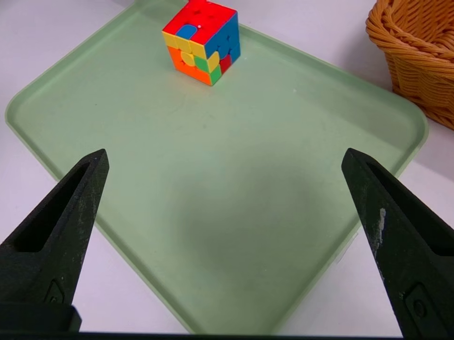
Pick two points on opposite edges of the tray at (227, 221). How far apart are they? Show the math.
True size ≈ 27.3 cm
Opposite edges: (111, 243), (317, 59)
Size in the image = √((317 − 111)² + (243 − 59)²) = 276 px
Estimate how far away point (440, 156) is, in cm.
25.5
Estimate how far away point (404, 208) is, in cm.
8.6
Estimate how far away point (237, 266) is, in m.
0.242
